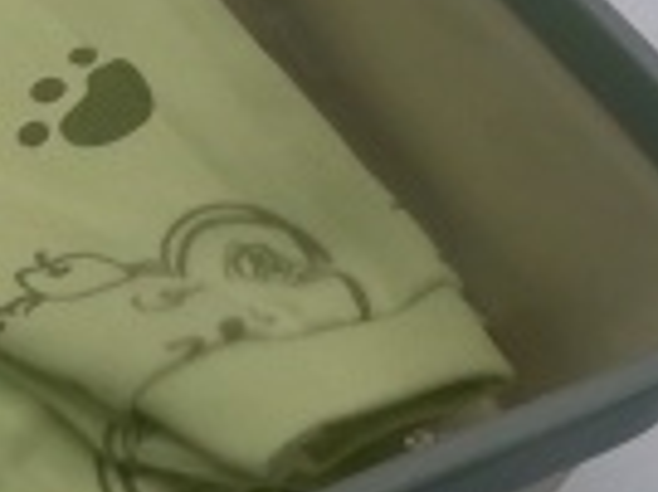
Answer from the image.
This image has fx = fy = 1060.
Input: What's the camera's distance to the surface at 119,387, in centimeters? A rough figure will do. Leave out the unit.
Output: 16
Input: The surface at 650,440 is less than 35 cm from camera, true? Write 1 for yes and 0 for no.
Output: 1
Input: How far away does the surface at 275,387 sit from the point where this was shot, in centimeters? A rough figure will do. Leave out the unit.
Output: 17
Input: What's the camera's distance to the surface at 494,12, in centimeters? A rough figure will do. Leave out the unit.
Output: 18
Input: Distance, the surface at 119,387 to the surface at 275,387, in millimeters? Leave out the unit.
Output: 24
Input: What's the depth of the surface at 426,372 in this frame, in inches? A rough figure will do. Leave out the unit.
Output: 7
